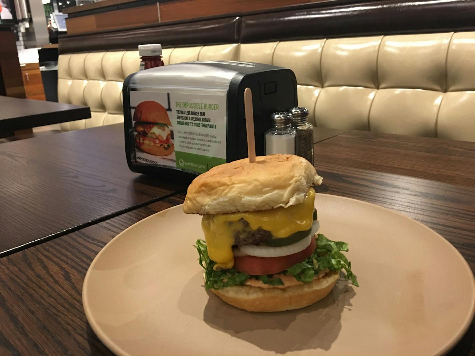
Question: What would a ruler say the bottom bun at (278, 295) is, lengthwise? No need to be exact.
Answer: approx. 3 in

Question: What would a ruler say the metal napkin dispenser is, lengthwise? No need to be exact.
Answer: approx. 8 in

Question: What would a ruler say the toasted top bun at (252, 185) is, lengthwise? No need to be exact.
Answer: approx. 4 in

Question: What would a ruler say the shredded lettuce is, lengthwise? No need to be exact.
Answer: approx. 5 in

